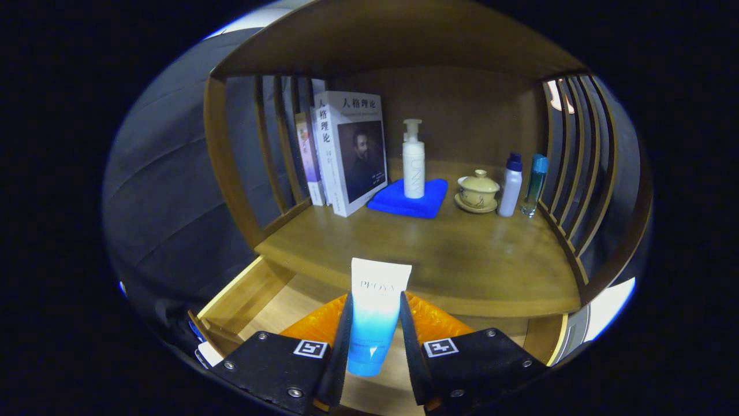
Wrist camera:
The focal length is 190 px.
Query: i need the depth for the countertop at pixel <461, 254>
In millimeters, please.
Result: Roughly 244 mm
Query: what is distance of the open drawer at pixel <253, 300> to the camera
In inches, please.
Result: Roughly 10.6 in
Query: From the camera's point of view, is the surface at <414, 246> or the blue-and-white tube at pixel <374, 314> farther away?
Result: The surface at <414, 246>
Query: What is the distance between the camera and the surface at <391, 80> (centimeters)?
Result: Roughly 33.8 cm
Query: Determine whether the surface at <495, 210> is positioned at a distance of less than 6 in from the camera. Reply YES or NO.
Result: NO
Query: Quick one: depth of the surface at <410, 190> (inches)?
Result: Roughly 15.0 in
